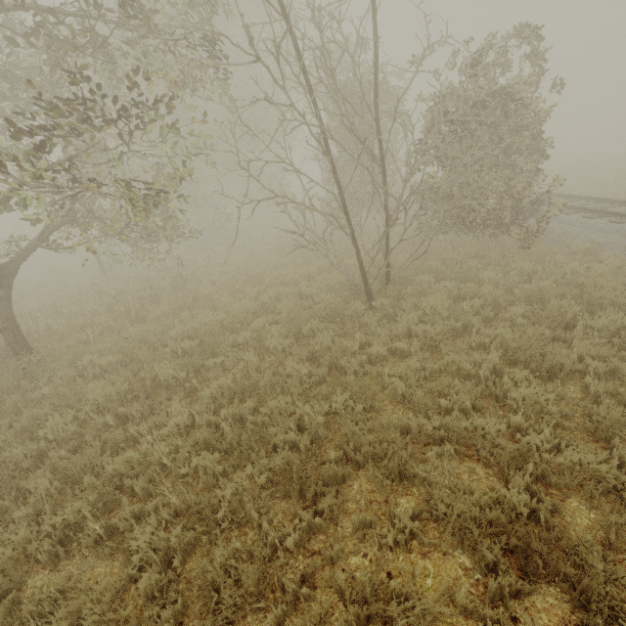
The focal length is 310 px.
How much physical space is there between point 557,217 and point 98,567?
50.7ft

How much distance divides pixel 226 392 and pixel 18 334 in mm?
5707

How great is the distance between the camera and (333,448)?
4.59 metres

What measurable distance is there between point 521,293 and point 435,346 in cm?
261

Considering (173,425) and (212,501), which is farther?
(173,425)

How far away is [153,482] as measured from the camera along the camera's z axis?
442cm

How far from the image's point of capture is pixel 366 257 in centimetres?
1110

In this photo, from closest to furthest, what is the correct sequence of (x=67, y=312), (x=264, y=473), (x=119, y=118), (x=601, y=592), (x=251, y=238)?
(x=601, y=592) → (x=264, y=473) → (x=119, y=118) → (x=67, y=312) → (x=251, y=238)

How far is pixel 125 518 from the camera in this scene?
3828 mm

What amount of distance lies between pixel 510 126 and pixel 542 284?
5153 mm

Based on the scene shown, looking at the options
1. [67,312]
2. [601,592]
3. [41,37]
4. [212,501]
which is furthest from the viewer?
[67,312]

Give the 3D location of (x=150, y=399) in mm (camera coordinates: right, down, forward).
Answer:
(-3061, 1627, 5883)

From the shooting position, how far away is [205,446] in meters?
4.77

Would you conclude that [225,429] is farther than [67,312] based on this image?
No

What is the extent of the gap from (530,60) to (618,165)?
2176 cm

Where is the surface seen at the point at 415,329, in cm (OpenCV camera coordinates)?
(210, 33, 642)

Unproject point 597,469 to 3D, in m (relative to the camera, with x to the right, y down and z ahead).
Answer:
(3.13, 1.72, 3.45)

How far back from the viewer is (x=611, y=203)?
11.8 m

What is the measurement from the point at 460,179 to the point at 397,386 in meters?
4.72

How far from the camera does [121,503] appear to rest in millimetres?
4066

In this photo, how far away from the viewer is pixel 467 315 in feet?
21.8

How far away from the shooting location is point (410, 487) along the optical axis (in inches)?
153

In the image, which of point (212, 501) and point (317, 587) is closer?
point (317, 587)
